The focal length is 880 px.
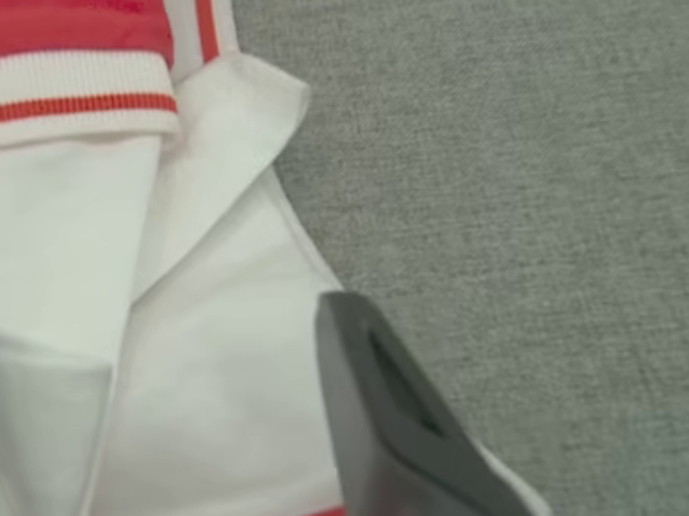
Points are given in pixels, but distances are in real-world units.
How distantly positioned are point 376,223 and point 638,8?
7.6 cm

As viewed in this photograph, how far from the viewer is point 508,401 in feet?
0.513

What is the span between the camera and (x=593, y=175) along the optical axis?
0.584 feet

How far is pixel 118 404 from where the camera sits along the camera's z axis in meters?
0.128

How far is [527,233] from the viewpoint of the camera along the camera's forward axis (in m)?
0.171

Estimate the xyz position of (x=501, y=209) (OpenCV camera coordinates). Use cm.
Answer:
(2.7, -0.9, 17.3)

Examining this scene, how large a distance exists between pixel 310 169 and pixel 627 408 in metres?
0.067

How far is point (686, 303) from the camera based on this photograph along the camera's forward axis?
16.8 centimetres

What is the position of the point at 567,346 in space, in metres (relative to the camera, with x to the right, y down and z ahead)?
(0.036, 0.015, 0.162)

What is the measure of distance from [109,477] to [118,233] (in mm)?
38

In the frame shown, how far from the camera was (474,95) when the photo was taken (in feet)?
0.607

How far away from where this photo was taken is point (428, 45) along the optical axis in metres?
0.190

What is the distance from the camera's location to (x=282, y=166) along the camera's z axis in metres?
0.172

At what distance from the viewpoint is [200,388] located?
131 millimetres

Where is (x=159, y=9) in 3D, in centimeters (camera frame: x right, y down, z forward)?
(-3.3, -4.5, 15.7)
